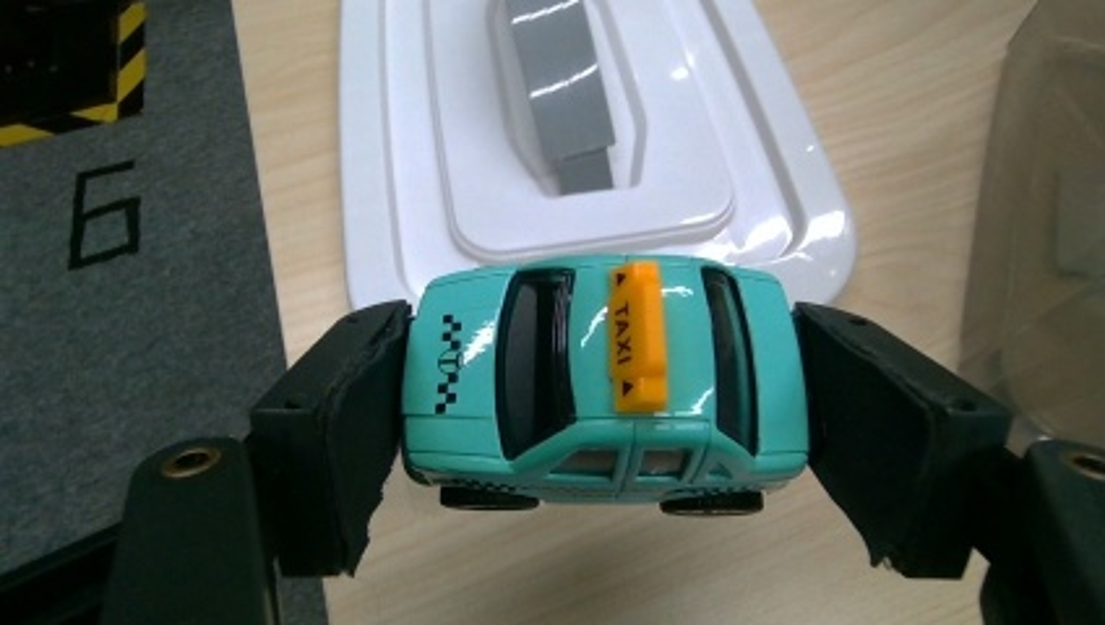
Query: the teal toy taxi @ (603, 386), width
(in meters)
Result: 0.038
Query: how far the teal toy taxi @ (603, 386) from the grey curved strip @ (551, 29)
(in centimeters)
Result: 14.4
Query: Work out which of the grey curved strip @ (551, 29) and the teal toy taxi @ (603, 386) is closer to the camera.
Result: teal toy taxi
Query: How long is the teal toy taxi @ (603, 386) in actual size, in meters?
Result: 0.062
